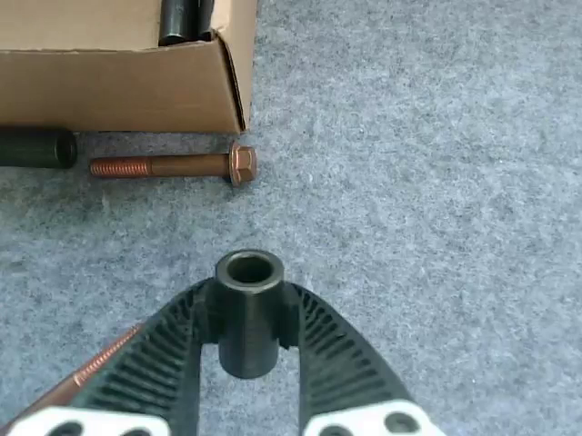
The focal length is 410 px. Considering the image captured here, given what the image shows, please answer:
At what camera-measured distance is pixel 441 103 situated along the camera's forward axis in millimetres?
199

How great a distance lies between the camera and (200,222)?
18.8 cm

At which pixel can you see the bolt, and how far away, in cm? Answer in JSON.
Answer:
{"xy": [174, 165], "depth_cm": 18.1}

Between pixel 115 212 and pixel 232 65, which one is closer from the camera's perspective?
pixel 232 65

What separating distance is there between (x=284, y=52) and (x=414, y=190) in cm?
9.9

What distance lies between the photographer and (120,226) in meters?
0.190

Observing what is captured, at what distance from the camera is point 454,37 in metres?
0.210

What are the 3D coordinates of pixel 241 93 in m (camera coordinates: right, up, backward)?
(-0.024, 0.052, -0.172)

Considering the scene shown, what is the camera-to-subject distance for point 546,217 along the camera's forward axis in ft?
0.589

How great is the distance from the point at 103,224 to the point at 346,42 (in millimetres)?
150

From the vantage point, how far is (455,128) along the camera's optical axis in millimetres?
195

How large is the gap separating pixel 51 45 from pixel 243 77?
0.232 ft

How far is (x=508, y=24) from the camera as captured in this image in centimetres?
21.1

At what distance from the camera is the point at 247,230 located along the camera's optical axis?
0.607 ft

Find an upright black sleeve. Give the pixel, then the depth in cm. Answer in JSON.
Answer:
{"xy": [244, 345], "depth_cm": 11.5}

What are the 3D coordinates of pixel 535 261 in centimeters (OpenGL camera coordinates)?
(10.0, -1.8, -17.4)

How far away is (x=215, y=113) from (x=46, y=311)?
11.3 centimetres
